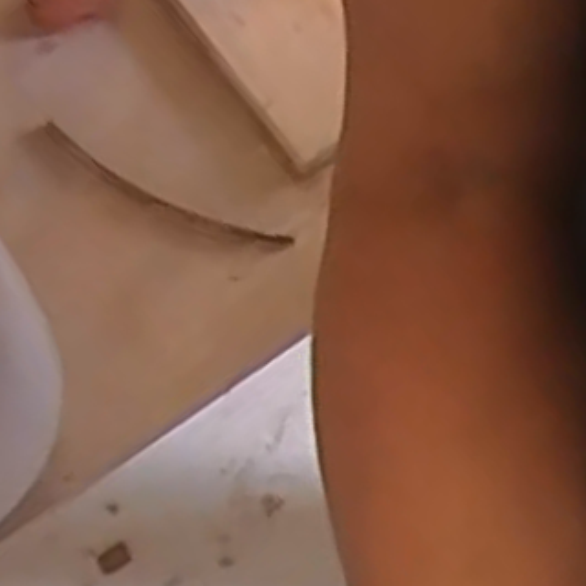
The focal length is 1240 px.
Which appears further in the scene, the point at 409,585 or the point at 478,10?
the point at 409,585

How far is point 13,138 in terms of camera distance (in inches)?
24.46

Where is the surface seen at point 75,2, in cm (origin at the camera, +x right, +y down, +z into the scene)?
(-10.7, -14.3, 60.3)

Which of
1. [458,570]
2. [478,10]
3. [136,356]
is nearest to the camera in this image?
[478,10]

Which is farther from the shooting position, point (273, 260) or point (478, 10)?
point (273, 260)

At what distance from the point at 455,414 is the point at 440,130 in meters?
0.075

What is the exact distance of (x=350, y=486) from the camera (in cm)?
35.9

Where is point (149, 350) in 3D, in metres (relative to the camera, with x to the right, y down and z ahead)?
(-0.068, 0.027, 0.591)

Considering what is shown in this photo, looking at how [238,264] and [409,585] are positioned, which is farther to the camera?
[238,264]

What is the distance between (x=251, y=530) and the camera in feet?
4.550

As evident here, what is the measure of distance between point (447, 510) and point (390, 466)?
1.9 centimetres

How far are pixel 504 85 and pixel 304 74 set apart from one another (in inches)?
12.46

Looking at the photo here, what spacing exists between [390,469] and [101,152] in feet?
1.044

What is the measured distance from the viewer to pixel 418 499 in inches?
13.24

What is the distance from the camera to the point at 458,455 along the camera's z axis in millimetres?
335

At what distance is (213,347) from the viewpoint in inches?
23.50

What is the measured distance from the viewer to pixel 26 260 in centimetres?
59.7

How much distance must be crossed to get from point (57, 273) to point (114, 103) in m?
0.089

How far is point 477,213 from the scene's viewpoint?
0.324m

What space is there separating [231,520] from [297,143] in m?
0.845

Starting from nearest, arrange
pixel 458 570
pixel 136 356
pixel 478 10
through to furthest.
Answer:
pixel 478 10
pixel 458 570
pixel 136 356

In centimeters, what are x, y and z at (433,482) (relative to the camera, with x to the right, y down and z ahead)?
(3.7, 5.0, 33.6)

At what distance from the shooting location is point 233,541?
138.0 cm
